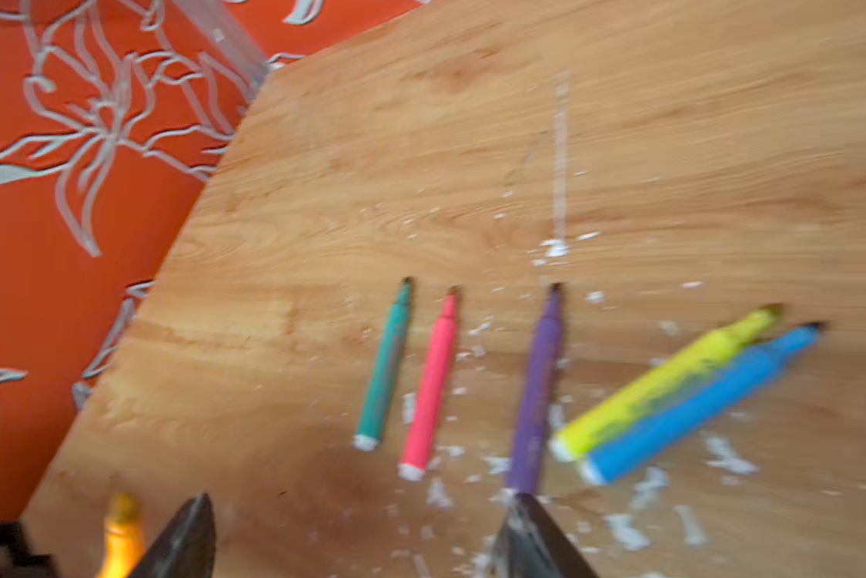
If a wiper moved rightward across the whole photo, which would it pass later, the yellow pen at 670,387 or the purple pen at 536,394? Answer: the yellow pen
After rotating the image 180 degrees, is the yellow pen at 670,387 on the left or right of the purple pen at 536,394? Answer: left
